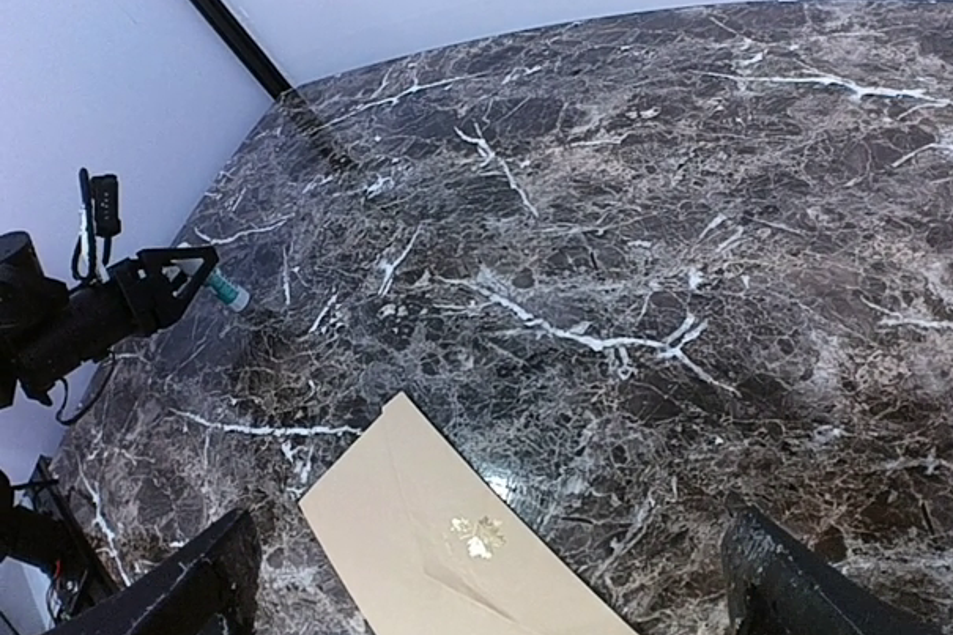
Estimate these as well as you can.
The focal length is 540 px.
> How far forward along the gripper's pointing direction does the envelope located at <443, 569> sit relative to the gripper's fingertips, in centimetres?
10.4
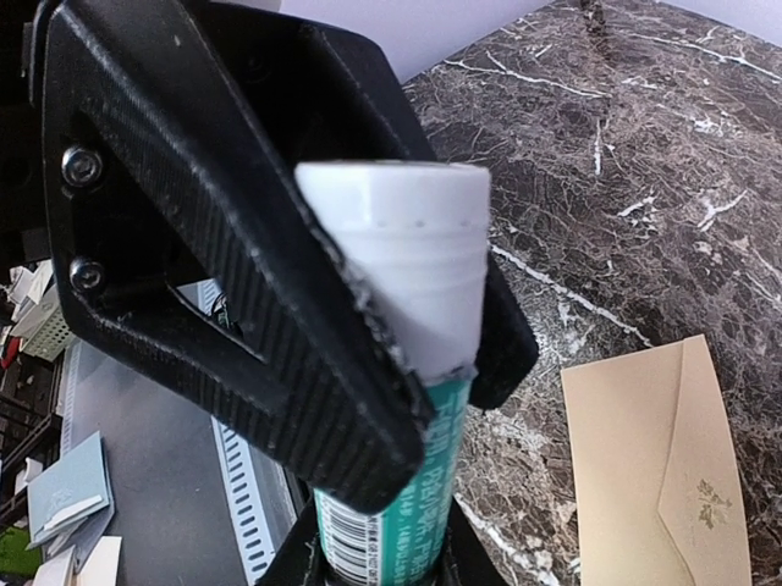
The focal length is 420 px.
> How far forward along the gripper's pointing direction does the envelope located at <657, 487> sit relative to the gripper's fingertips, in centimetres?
6.6
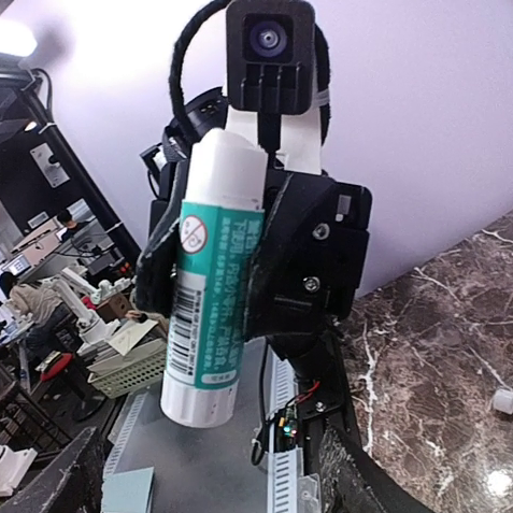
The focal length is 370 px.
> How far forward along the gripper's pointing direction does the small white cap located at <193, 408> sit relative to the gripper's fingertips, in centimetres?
1.1
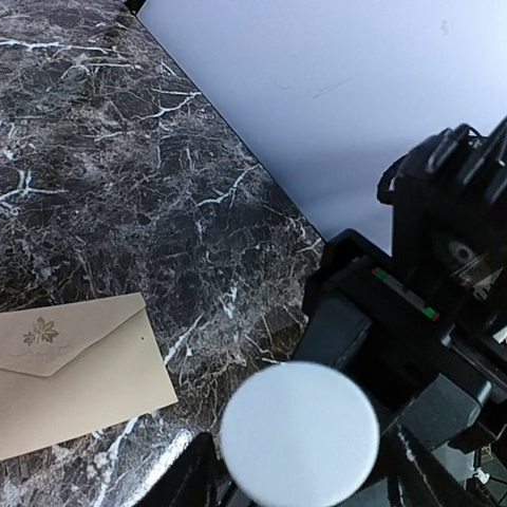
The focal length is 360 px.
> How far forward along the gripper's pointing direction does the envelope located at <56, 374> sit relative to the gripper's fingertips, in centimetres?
10.9
